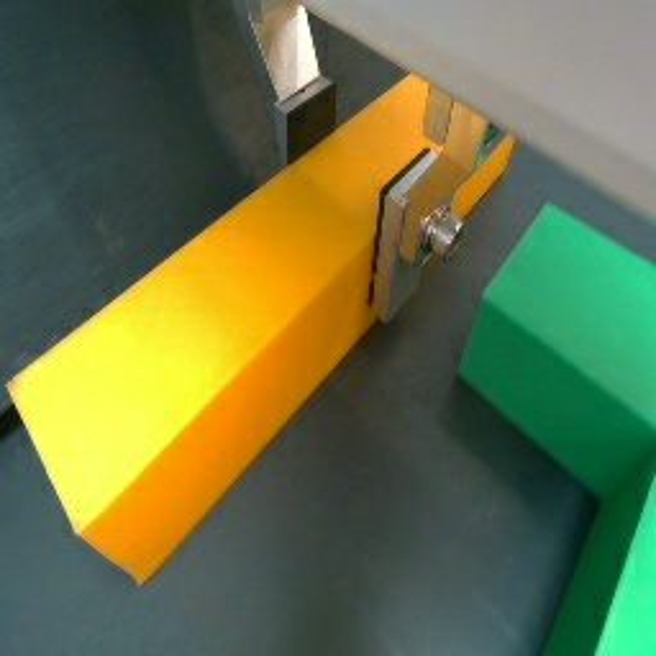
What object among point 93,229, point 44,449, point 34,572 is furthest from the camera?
point 93,229

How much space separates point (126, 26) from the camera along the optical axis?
0.142m

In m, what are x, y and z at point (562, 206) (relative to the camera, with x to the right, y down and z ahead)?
(0.112, -0.043, 0.184)

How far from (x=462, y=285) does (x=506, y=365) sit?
0.145 feet

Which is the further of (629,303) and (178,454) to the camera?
(629,303)

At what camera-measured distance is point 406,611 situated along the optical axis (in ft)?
0.341

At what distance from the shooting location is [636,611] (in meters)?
0.077

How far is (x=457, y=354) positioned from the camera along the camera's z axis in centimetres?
14.3

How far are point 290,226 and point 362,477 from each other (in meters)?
0.060

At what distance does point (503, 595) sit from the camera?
10.5 centimetres

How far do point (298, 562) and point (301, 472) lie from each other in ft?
0.065

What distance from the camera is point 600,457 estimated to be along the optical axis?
0.362ft

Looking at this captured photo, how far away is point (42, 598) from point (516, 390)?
0.141 metres

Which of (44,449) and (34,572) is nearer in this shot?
(44,449)

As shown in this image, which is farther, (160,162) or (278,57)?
(160,162)

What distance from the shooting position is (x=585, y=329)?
0.110m

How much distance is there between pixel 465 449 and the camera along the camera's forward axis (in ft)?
0.412

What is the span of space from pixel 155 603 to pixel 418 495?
7.6 cm

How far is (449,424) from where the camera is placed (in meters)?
0.130

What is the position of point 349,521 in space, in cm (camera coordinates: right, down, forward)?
(0.8, 4.1, 11.5)

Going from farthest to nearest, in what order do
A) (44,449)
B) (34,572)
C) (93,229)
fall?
(93,229) > (34,572) > (44,449)

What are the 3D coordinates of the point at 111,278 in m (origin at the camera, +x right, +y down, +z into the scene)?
(-0.073, -0.014, 0.140)

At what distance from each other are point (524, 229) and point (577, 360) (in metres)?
0.084
